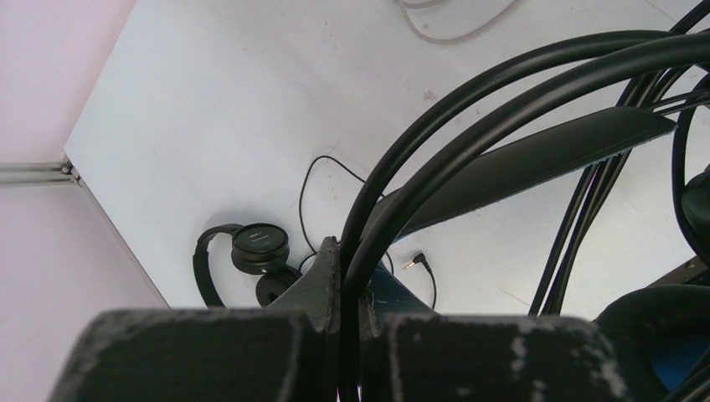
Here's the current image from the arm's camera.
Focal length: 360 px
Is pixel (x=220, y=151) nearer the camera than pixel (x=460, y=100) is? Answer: nope
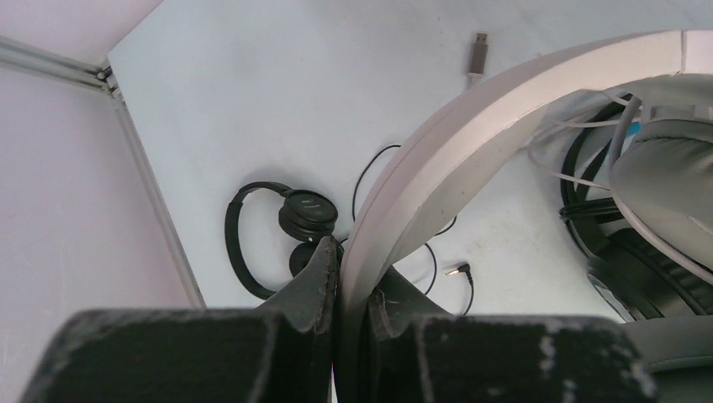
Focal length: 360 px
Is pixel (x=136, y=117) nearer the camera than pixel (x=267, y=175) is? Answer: nope
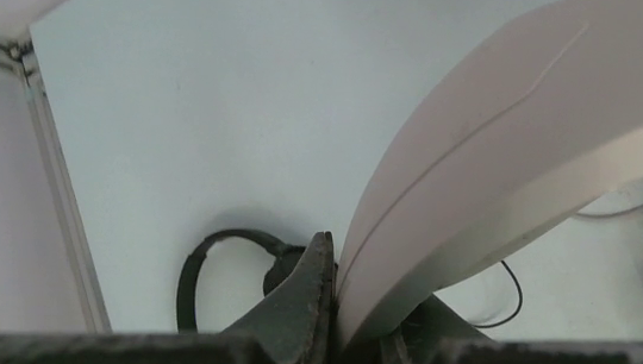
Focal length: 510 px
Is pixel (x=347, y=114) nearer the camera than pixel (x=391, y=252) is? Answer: nope
